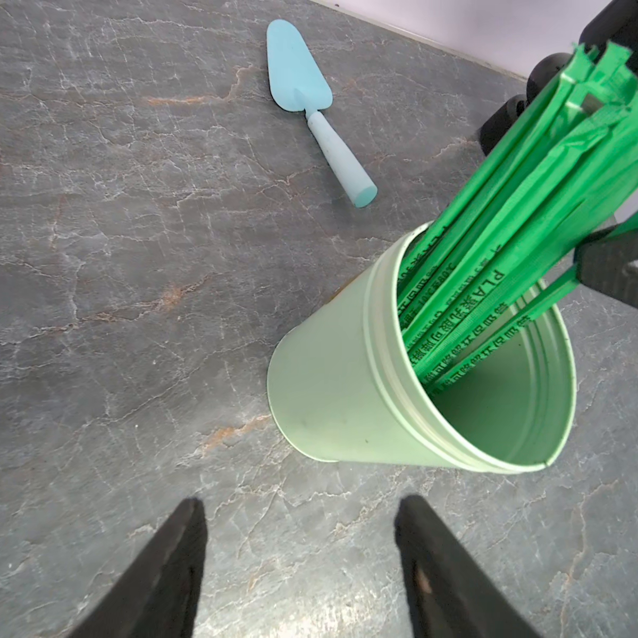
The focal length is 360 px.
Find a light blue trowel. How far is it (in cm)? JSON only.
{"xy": [299, 87], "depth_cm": 36.8}
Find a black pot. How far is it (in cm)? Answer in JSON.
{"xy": [626, 23], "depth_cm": 34.3}
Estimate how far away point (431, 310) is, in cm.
16.9
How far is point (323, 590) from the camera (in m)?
0.244
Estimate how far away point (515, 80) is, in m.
0.584
